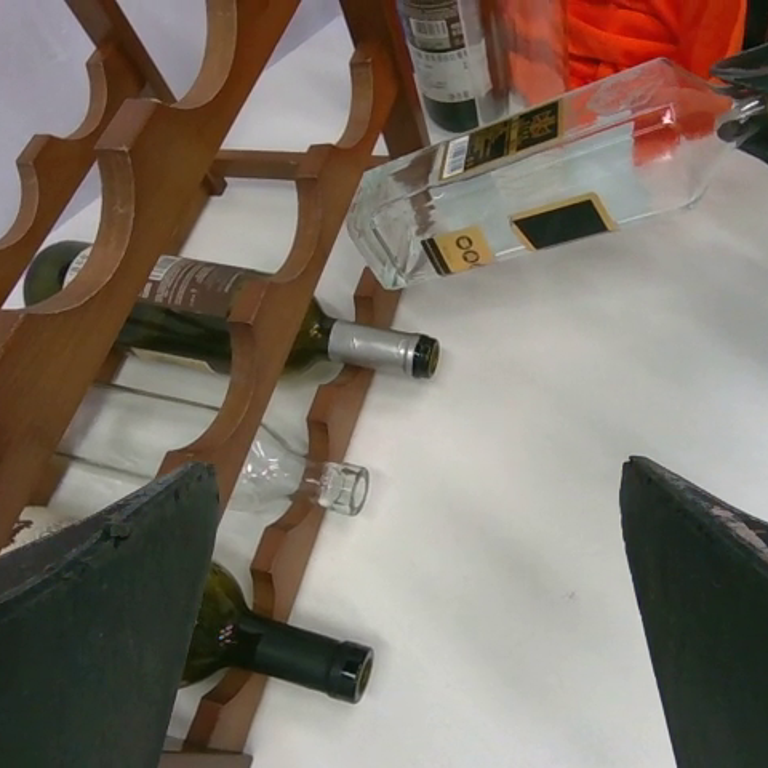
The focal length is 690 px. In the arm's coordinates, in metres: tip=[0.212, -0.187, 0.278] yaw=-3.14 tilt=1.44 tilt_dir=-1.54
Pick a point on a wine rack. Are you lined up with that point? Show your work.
Wine rack: pixel (16, 360)
Spot straight below the gripper: (532, 673)
Offset right in the image: about -0.134 m
Offset up in the image: about 0.059 m
Image right, in the arm's axes = (cos(yaw), sin(yaw)) = (cos(-3.14), sin(-3.14)) = (-1.000, -0.002)
Image up, in the arm's axes = (-sin(yaw), cos(yaw)) = (0.002, -1.000)
Move = offset right * image right + offset up * image up = -0.134 * (-1.000, -0.002) + 0.059 * (0.002, -1.000) = (0.134, -0.059) m
New position = tip + move = (0.212, -0.187) + (0.134, -0.059) = (0.346, -0.246) m
Length of the move = sqrt(0.134^2 + (-0.059)^2) = 0.146 m
Lined up (within 0.02 m)? 0.146 >= 0.02, so no
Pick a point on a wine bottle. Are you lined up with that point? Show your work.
Wine bottle: pixel (181, 311)
Spot straight below the gripper: (532, 673)
Offset right in the image: about -0.198 m
Offset up in the image: about 0.213 m
Image right, in the arm's axes = (cos(yaw), sin(yaw)) = (cos(-3.14), sin(-3.14)) = (-1.000, -0.002)
Image up, in the arm's axes = (-sin(yaw), cos(yaw)) = (0.002, -1.000)
Move = offset right * image right + offset up * image up = -0.198 * (-1.000, -0.002) + 0.213 * (0.002, -1.000) = (0.198, -0.213) m
New position = tip + move = (0.212, -0.187) + (0.198, -0.213) = (0.410, -0.400) m
Length of the move = sqrt(0.198^2 + (-0.213)^2) = 0.291 m
Lined up (within 0.02 m)? 0.291 >= 0.02, so no
